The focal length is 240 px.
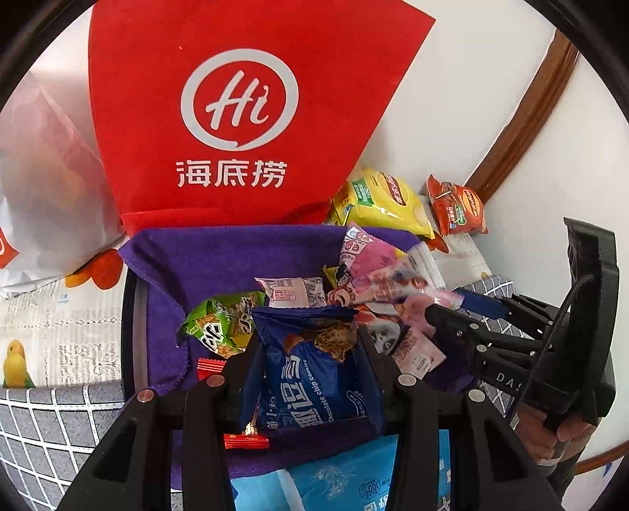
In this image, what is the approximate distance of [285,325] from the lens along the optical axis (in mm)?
106

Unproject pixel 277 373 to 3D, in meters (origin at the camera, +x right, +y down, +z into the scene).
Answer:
(-0.014, 0.042, 0.095)

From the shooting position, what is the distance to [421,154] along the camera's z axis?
1.275 ft

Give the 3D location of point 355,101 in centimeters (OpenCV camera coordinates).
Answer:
(3.5, -13.1, 14.9)

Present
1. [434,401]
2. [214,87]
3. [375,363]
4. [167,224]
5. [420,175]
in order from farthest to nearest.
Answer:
[420,175]
[167,224]
[214,87]
[375,363]
[434,401]

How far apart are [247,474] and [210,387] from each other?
10.5 cm

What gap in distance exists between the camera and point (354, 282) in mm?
207

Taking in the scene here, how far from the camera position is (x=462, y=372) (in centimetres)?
21.2

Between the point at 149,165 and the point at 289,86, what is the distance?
12.2cm

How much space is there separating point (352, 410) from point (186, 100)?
20.5 cm

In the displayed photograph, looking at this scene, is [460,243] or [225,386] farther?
[460,243]

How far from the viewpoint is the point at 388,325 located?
17.8cm

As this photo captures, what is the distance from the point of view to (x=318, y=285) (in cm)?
23.4

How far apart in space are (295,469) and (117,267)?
0.25 metres

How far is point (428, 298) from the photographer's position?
17.7cm

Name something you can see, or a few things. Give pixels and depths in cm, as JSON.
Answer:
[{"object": "purple-lined bin", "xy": [220, 256], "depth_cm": 22.7}]

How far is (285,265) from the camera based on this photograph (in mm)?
251

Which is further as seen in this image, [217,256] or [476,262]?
[476,262]
